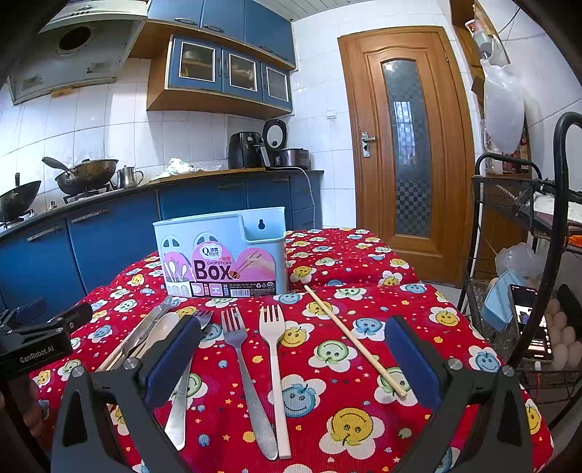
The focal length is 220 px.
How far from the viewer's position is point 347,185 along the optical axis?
1563mm

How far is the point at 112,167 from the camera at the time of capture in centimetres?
68.6

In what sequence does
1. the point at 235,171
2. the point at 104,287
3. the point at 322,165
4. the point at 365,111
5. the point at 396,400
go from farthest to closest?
the point at 322,165
the point at 365,111
the point at 235,171
the point at 104,287
the point at 396,400

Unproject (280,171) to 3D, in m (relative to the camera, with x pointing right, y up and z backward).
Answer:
(-0.064, 0.486, -1.272)

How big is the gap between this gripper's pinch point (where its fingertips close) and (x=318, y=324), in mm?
94

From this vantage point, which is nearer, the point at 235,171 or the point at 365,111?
the point at 235,171

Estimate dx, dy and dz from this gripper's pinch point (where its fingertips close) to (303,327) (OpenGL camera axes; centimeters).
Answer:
(1.0, -3.6, -8.1)

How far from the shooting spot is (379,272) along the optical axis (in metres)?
0.33

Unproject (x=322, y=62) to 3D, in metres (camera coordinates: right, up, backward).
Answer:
(0.242, 1.517, -1.288)

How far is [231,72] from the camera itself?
1041 millimetres

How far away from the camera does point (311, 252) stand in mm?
424

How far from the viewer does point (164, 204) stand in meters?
0.75

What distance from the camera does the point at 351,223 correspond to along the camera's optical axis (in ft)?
5.37

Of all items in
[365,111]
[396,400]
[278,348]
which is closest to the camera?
[396,400]

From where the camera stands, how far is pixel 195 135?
4.153 ft

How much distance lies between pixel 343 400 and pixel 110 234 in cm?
83.0

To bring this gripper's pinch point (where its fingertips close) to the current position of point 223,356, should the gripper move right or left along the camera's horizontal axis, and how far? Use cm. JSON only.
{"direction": "left", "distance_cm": 6.2}

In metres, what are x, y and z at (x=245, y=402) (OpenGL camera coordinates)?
(-0.032, -0.104, -0.127)

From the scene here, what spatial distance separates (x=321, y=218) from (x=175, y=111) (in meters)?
1.35

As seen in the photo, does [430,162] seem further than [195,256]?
Yes

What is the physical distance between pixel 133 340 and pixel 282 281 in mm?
199

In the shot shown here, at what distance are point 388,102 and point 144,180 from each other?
5.357 ft

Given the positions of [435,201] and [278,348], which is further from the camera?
[435,201]

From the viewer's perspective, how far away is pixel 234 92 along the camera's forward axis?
110.0cm

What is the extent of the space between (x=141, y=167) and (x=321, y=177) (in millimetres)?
1285

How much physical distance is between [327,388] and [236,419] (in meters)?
0.07

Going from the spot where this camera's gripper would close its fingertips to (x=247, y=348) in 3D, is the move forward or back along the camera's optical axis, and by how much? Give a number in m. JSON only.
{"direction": "forward", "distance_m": 0.057}
